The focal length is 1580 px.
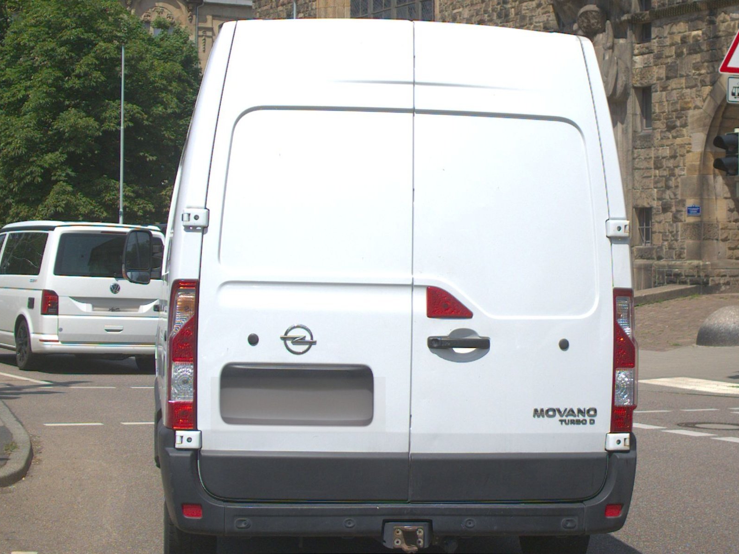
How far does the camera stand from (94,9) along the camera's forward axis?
2079 inches

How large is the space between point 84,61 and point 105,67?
1282 mm

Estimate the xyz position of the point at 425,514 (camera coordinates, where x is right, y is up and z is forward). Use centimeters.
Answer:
(22, -93, 621)

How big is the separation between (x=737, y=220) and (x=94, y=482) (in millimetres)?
25975

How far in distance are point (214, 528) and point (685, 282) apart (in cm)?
2934

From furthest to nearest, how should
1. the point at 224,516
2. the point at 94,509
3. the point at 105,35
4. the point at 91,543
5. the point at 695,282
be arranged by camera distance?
the point at 105,35 > the point at 695,282 > the point at 94,509 > the point at 91,543 > the point at 224,516

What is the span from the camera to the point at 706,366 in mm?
22463

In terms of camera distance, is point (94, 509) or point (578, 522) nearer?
point (578, 522)

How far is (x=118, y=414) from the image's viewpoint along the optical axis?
14.4 metres

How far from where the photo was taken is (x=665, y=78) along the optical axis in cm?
3526

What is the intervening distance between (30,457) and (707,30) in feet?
86.1

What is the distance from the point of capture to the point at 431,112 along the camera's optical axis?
633 cm

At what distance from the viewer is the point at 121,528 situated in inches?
339

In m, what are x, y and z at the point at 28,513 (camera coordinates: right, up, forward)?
(-2.01, -1.39, 9.36)

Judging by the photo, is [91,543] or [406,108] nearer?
[406,108]

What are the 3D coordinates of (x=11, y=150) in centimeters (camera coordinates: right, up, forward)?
(-1271, 446, 5627)

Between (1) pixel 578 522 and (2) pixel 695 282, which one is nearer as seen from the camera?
(1) pixel 578 522

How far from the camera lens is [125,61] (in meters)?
54.8

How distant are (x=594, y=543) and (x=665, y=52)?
3001 centimetres

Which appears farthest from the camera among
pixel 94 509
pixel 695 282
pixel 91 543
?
pixel 695 282

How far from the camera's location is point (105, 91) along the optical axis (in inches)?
2104

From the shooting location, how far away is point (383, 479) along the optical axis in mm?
6173

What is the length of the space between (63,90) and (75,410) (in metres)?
39.0
